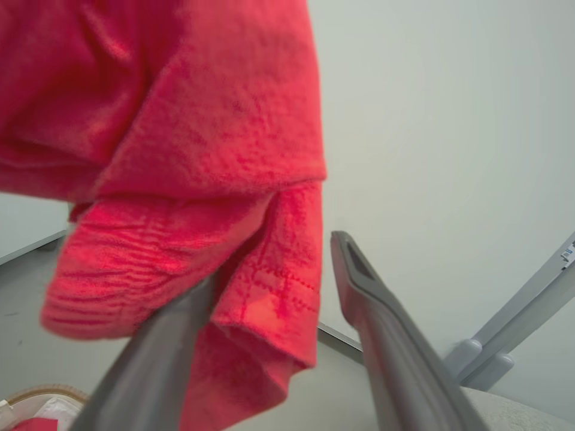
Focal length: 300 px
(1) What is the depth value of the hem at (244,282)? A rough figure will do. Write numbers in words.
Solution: Ninety-two millimetres.
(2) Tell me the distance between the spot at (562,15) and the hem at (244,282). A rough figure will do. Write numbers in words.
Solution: Five hundred eighty-five millimetres.
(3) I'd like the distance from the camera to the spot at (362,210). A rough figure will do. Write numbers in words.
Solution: Five hundred ninety-nine millimetres.
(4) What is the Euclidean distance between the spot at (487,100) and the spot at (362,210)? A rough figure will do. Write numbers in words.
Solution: Two hundred seventy millimetres.
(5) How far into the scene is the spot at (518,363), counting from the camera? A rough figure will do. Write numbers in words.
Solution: Six hundred twenty-one millimetres.
